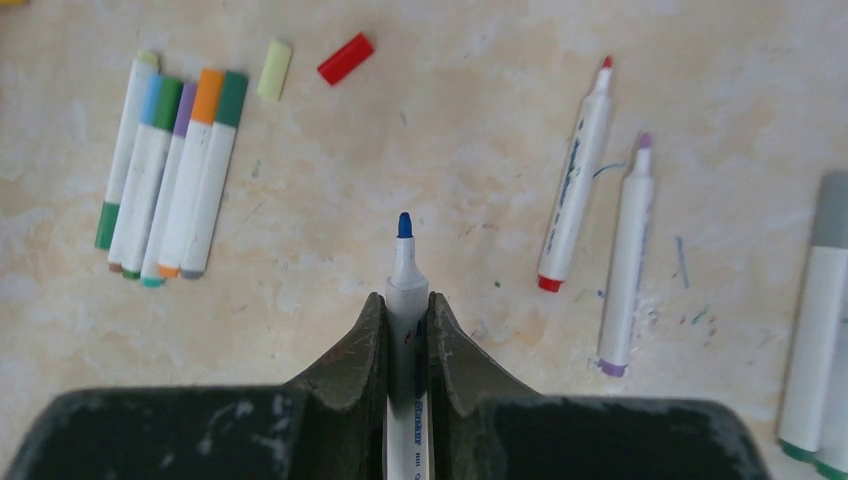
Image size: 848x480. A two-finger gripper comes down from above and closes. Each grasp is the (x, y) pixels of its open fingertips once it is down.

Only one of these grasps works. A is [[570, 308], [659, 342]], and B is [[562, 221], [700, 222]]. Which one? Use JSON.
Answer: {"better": "A", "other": "blocked"}

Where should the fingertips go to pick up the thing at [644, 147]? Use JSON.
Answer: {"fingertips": [[594, 252], [656, 256]]}

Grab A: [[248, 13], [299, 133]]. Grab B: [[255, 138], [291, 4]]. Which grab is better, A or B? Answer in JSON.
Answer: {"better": "B", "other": "slips"}

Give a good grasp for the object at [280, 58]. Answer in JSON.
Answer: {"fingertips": [[258, 121], [295, 23]]}

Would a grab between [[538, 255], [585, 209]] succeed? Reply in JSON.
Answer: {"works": false, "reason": "too_narrow"}

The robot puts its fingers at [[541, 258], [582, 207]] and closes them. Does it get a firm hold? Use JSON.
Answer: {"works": false, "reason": "too_narrow"}

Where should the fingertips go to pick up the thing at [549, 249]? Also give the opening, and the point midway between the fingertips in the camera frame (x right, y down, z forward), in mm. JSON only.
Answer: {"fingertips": [[552, 138], [621, 147]], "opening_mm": 32, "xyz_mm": [76, -47, 203]}

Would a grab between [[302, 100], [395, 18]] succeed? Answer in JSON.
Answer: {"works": true}

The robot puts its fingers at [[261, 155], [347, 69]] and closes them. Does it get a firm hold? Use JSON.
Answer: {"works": false, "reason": "finger_hits_object"}

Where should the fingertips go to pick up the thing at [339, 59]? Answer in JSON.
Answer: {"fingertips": [[300, 108], [398, 11]]}

